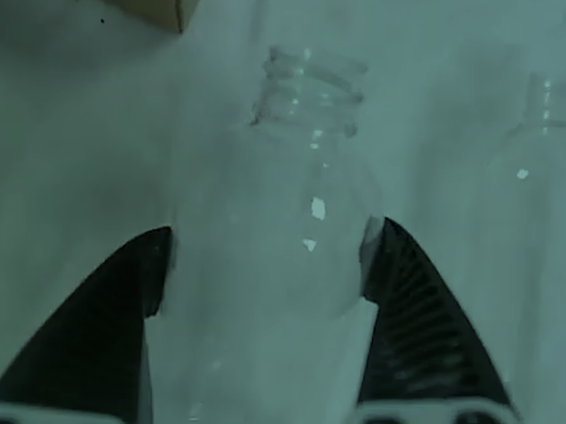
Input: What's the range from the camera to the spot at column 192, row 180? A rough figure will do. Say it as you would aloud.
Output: Seventeen centimetres.
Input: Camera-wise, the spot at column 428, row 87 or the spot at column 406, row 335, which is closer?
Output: The spot at column 406, row 335.
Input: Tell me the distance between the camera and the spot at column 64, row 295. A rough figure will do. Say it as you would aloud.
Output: Seventeen centimetres.
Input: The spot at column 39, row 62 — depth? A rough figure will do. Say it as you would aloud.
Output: Seventeen centimetres.
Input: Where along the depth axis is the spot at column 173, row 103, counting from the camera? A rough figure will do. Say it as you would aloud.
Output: Seventeen centimetres.
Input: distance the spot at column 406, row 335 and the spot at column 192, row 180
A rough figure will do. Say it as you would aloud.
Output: Nine centimetres.
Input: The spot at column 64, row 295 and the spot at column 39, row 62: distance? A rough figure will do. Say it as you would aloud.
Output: Seven centimetres.
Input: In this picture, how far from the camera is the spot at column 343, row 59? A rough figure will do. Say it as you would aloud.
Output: Eighteen centimetres.
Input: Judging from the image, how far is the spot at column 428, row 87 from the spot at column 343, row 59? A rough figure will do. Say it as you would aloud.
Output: Three centimetres.
